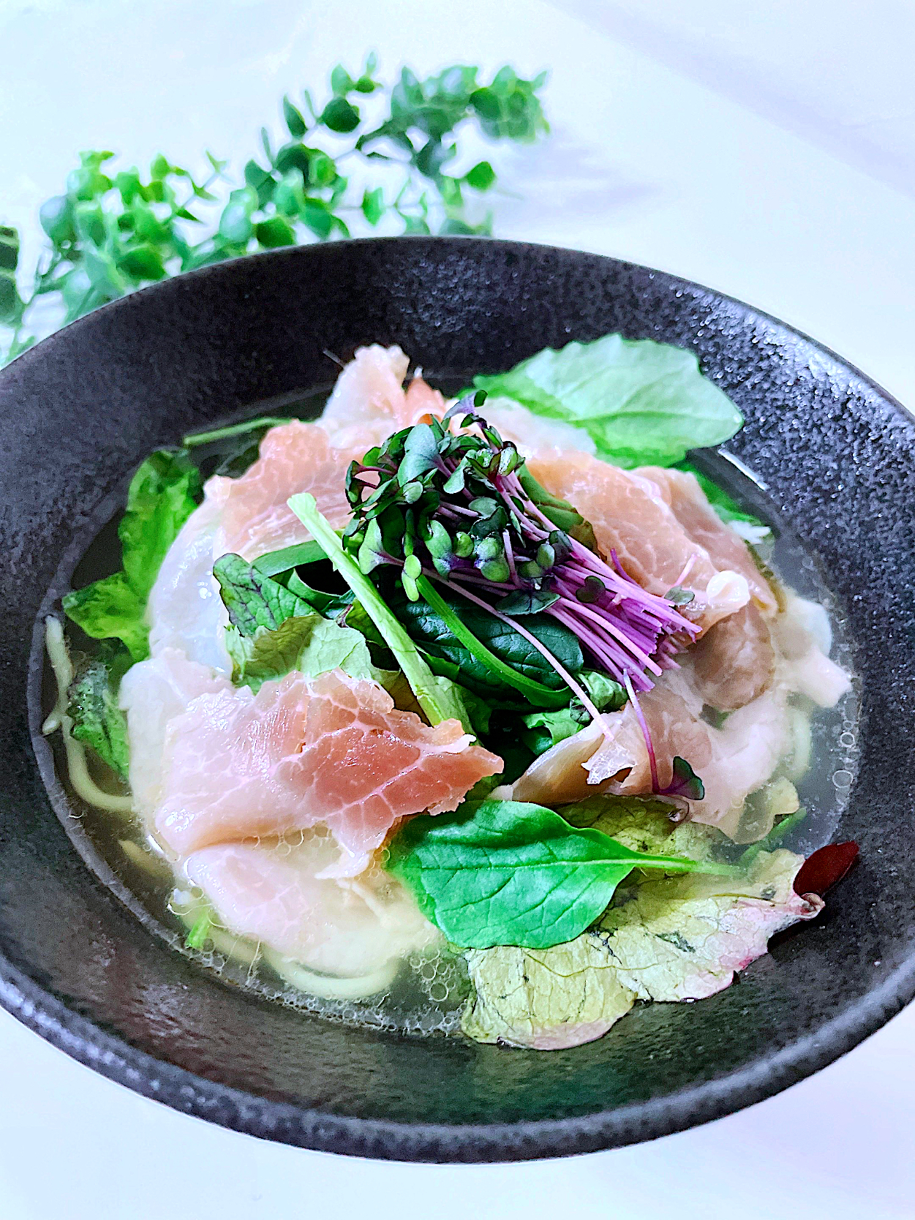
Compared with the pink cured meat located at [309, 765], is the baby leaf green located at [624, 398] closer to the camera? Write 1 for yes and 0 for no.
0

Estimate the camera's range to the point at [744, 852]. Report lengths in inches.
The depth is 11.9 inches.

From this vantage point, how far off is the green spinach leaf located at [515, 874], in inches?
About 11.0 inches from the camera.

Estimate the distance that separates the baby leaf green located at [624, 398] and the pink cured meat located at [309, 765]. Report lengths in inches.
Around 5.2 inches, point to point.

